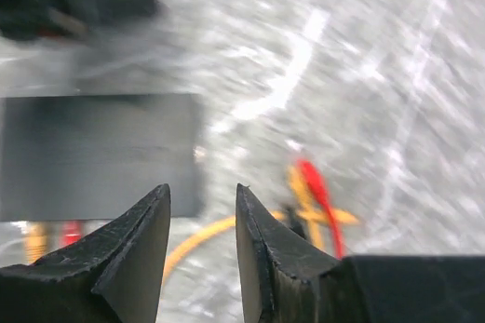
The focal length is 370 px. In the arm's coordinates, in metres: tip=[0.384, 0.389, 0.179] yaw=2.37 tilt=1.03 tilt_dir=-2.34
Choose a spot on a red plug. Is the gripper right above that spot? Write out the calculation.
Red plug: at (312, 177)
Spot straight below the gripper: (209, 201)
Gap right in the picture ≈ 0.084 m
Gap up in the picture ≈ 0.019 m
Picture right, in the arm's axes = (cos(yaw), sin(yaw)) = (cos(2.37), sin(2.37)) = (-0.717, 0.697)
Picture up, in the arm's axes = (-sin(yaw), cos(yaw)) = (-0.697, -0.717)
Move = gap right × picture right + gap up × picture up = 0.084 × (-0.717, 0.697) + 0.019 × (-0.697, -0.717) = (-0.073, 0.045) m
Goal = tip + move = (0.384, 0.389) + (-0.073, 0.045) = (0.311, 0.434) m
Distance to move = √((-0.073)² + 0.045²) = 0.086 m
Lined up (within 0.02 m)? 0.086 ≥ 0.02, so no
